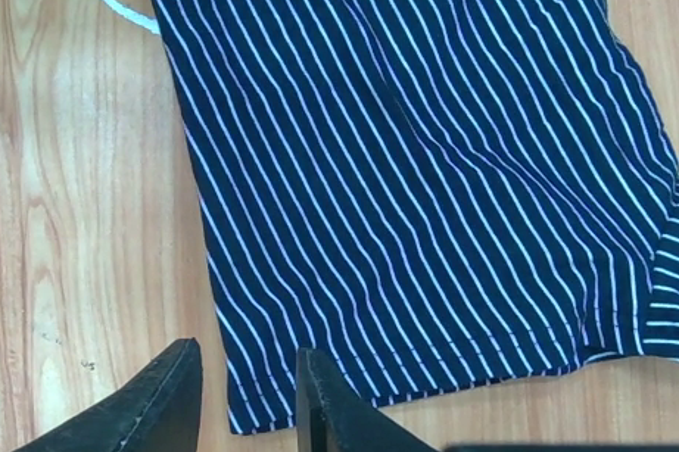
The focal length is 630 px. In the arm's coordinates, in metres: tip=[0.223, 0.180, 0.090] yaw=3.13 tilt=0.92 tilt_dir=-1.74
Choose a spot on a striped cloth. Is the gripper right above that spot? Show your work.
Striped cloth: at (463, 234)
Spot straight below the gripper: (215, 341)
Gap right in the picture ≈ 0.090 m
Gap up in the picture ≈ 0.038 m
Picture right, in the arm's axes = (cos(yaw), sin(yaw)) = (cos(3.13), sin(3.13)) = (-1.000, 0.012)
Picture up, in the arm's axes = (-sin(yaw), cos(yaw)) = (-0.012, -1.000)
Move = gap right × picture right + gap up × picture up = 0.090 × (-1.000, 0.012) + 0.038 × (-0.012, -1.000) = (-0.090, -0.037) m
Target = tip + move = (0.223, 0.180) + (-0.090, -0.037) = (0.133, 0.143) m
Distance to move = √((-0.090)² + (-0.037)²) = 0.097 m
Lined up (within 0.02 m)? 0.097 ≥ 0.02, so no
